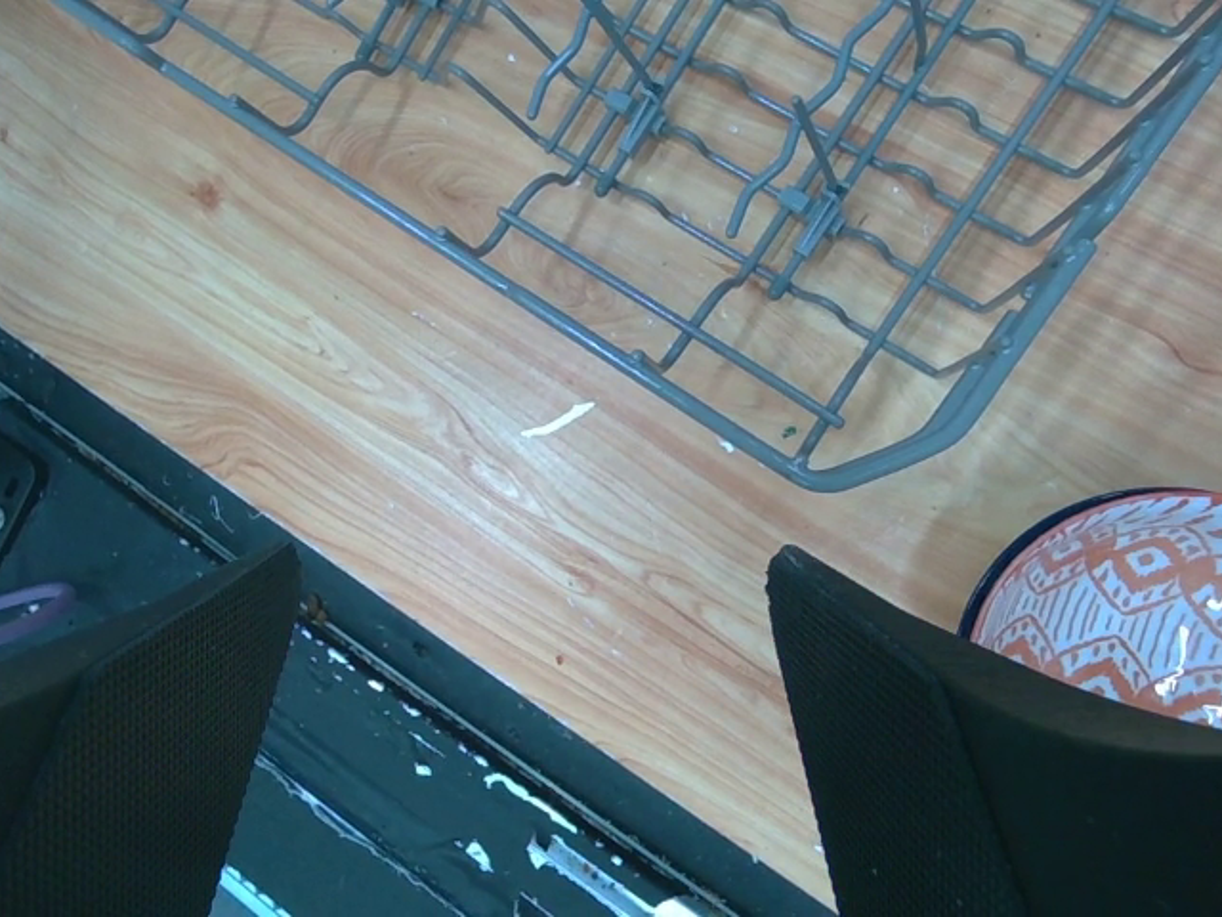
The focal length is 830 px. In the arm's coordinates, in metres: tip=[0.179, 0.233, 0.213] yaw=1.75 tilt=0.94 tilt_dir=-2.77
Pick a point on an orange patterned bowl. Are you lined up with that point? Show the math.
Orange patterned bowl: pixel (1180, 600)
Where the gripper would land if lowered straight down: (670, 524)
Offset right in the picture ≈ 0.174 m
Offset up in the picture ≈ -0.022 m
Picture right, in the arm's axes = (cos(yaw), sin(yaw)) = (cos(1.75), sin(1.75)) = (-0.178, 0.984)
Picture up, in the arm's axes = (-sin(yaw), cos(yaw)) = (-0.984, -0.178)
Move = offset right · picture right + offset up · picture up = 0.174 · (-0.178, 0.984) + (-0.022) · (-0.984, -0.178) = (-0.009, 0.175) m
New position = tip + move = (0.179, 0.233) + (-0.009, 0.175) = (0.170, 0.408) m
Distance to move = √((-0.009)² + 0.175²) = 0.175 m
Lined up (within 0.02 m)? 0.175 ≥ 0.02, so no
